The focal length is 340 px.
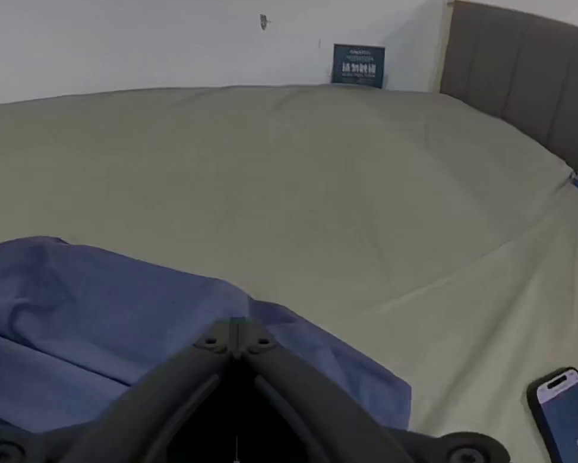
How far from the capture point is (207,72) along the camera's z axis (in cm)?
89.8

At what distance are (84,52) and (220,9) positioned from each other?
0.433m

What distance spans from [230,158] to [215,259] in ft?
0.727

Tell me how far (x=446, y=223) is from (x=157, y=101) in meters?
0.680

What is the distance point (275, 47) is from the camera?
891 millimetres

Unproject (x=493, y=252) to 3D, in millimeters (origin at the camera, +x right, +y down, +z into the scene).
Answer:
(253, 35, 376)

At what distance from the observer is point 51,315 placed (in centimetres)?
24.5

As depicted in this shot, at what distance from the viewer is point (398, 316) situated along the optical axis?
311 millimetres

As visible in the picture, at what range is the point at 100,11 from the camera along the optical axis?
706 mm

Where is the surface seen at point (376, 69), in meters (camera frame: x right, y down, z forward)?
(0.297, -0.509, 0.988)

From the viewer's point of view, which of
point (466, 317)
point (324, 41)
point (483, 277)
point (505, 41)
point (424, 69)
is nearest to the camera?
point (466, 317)

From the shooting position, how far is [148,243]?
1.167 feet

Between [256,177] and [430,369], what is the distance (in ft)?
1.107

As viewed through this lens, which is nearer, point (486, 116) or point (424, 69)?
point (486, 116)

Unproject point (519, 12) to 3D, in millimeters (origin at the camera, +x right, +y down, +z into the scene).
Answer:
(590, -487, 583)

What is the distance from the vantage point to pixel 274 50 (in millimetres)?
898

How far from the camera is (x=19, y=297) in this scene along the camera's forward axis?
0.250 meters

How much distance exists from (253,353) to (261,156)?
47.0 cm

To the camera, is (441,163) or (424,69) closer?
(441,163)

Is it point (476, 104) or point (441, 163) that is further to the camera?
point (476, 104)

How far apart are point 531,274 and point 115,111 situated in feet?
2.718

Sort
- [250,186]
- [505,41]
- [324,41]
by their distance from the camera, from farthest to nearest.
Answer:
[324,41]
[505,41]
[250,186]

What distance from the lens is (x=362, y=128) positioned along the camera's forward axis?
65.1 cm
